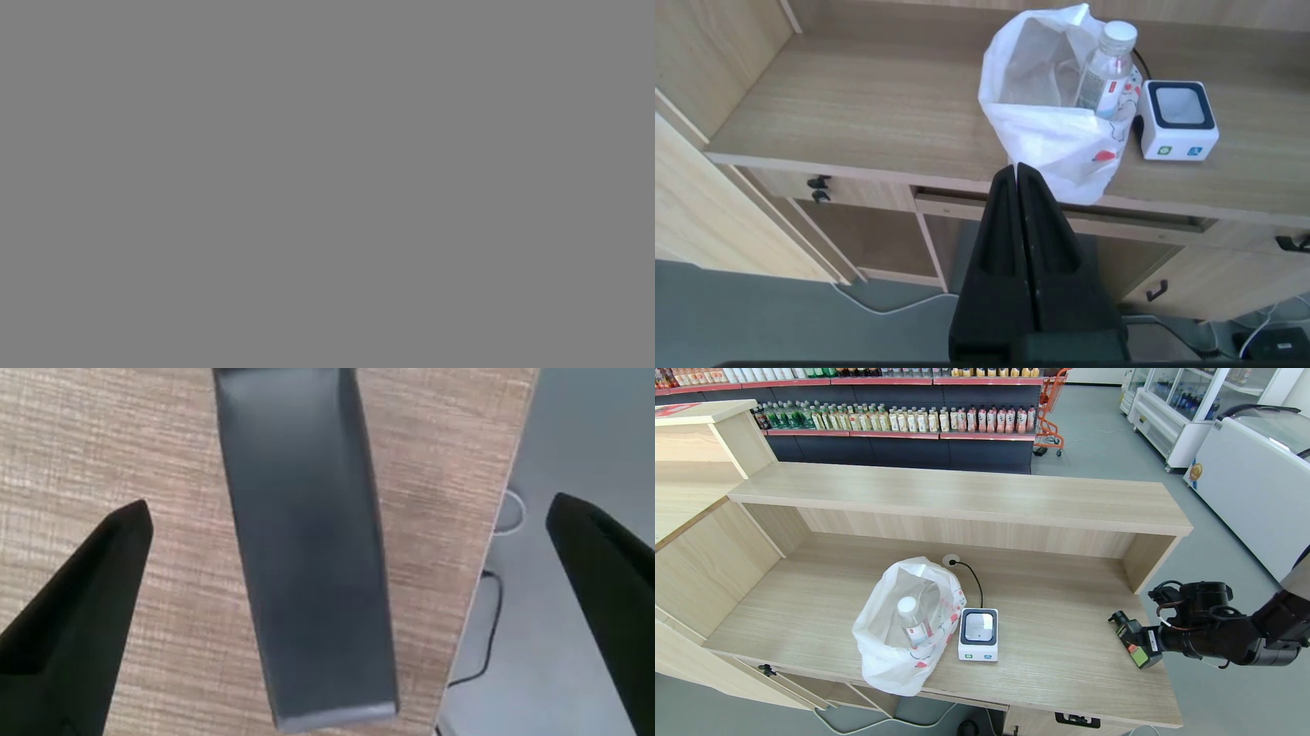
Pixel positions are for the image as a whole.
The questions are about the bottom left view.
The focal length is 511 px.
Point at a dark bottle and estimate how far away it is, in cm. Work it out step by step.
Location: (307, 542)
Edges: (231, 501), (375, 477)
Size in the image = sqrt((375 - 231)**2 + (501 - 477)**2) = 146 px
True size ~ 3.5 cm
Depth = focal length * true size / size in the image = 511 * 3.5 / 146 = 12.2 cm
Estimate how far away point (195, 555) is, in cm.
18.8
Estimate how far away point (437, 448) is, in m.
0.18
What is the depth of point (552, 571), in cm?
104.3
